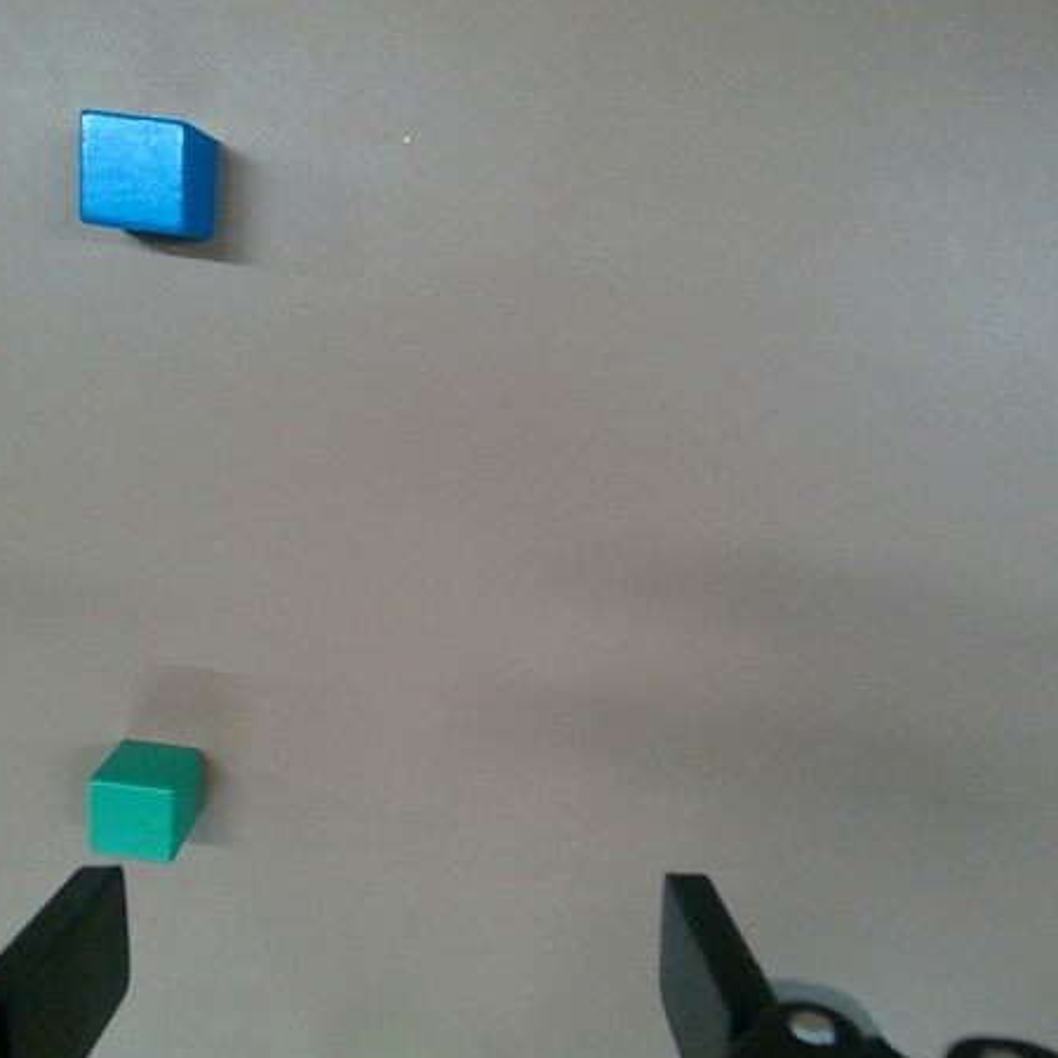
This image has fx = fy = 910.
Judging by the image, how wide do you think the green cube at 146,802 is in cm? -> approximately 6.6 centimeters
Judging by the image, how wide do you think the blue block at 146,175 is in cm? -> approximately 6.4 centimeters
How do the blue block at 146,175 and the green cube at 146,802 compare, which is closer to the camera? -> the blue block
